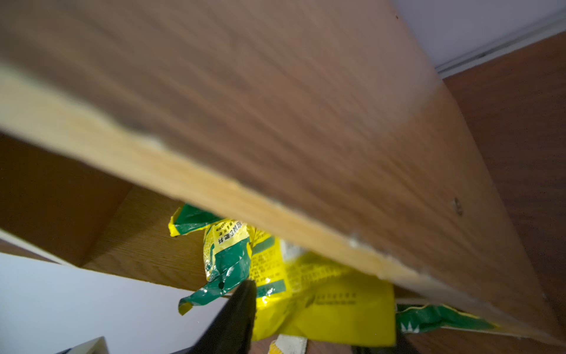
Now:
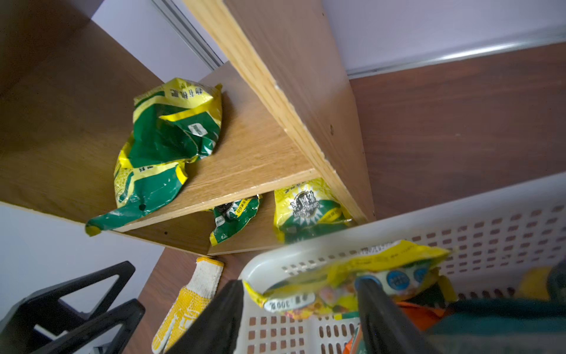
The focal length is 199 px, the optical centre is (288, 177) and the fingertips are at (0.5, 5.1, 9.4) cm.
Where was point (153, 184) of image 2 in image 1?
[231, 257]
